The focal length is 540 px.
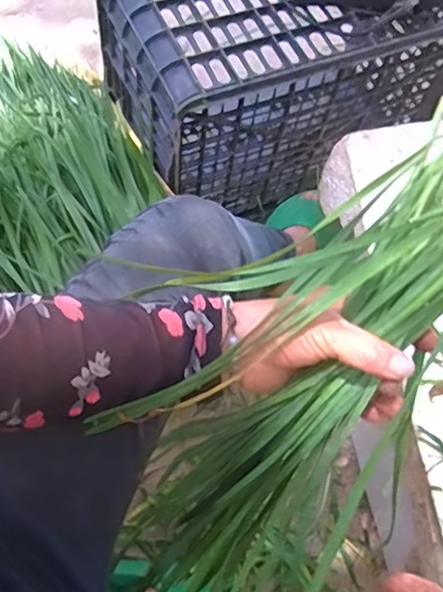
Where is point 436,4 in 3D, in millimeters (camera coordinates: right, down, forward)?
(280, -379, 702)

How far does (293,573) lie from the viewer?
0.707 metres

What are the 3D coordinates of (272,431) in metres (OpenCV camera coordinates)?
(0.035, 0.093, 0.375)

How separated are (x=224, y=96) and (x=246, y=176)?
19.0cm

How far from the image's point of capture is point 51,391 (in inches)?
12.74

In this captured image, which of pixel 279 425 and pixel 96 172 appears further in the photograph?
pixel 96 172

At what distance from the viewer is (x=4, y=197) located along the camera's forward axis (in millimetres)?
749

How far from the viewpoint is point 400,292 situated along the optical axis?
0.350 metres

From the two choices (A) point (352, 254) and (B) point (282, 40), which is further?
(B) point (282, 40)

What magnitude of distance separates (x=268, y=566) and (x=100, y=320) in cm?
50.9

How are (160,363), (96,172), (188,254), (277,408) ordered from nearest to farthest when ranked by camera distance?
(160,363) → (277,408) → (188,254) → (96,172)

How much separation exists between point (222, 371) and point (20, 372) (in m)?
0.124

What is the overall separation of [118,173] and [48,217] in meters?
0.116

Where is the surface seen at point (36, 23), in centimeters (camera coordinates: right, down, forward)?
(-39.1, -57.3, 111.3)

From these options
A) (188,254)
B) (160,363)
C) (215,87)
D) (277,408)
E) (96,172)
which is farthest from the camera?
(96,172)

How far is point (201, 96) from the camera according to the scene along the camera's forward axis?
621 mm

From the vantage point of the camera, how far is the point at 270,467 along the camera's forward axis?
1.261 ft

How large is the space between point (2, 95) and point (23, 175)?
0.129 metres

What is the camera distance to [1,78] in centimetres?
78.3

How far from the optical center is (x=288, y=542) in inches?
28.52

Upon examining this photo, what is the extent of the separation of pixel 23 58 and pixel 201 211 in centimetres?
56.0

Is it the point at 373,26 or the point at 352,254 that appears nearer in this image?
the point at 352,254

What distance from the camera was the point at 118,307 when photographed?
0.353 metres
